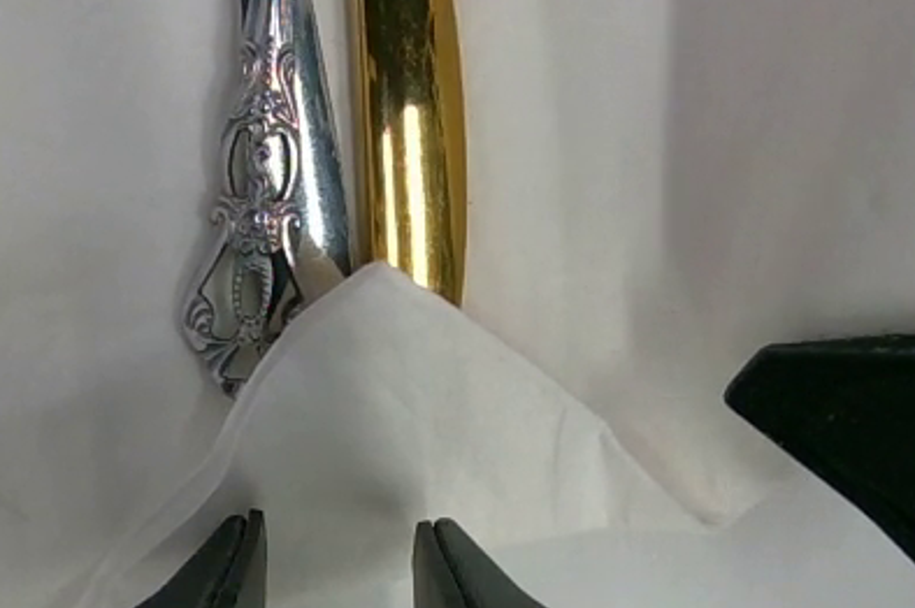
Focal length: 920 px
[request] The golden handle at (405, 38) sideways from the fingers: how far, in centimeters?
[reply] 1.1 cm right.
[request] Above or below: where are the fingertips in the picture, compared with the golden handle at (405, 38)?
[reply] Below.
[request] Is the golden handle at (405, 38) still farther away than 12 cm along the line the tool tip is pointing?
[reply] No.
